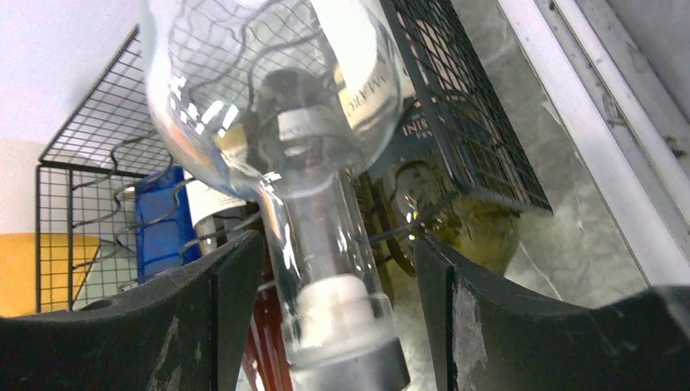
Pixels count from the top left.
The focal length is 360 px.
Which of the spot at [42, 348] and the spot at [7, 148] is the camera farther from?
the spot at [7, 148]
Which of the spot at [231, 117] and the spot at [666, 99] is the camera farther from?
the spot at [666, 99]
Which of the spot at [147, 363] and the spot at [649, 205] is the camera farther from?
the spot at [649, 205]
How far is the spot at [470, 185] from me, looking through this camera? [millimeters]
107 mm
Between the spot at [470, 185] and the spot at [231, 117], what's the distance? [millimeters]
77 mm
